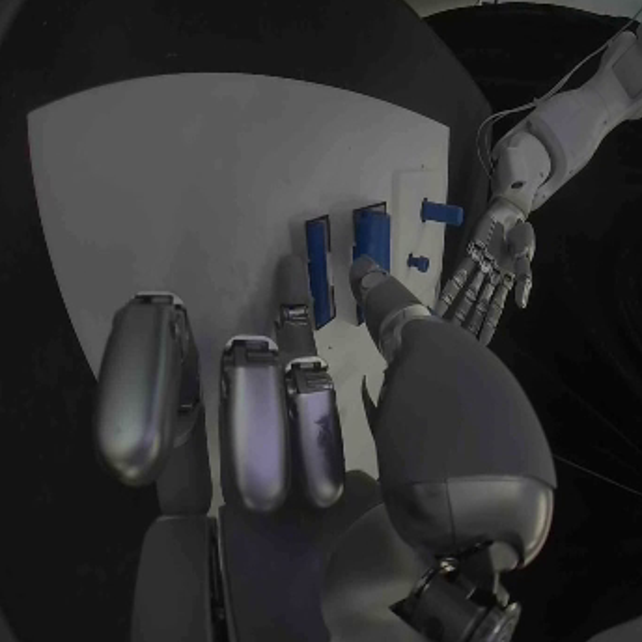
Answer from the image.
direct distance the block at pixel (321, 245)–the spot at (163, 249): 87 mm.
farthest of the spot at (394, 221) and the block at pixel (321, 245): The spot at (394, 221).
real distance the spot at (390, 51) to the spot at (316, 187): 147 mm.
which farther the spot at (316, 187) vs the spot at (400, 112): The spot at (400, 112).
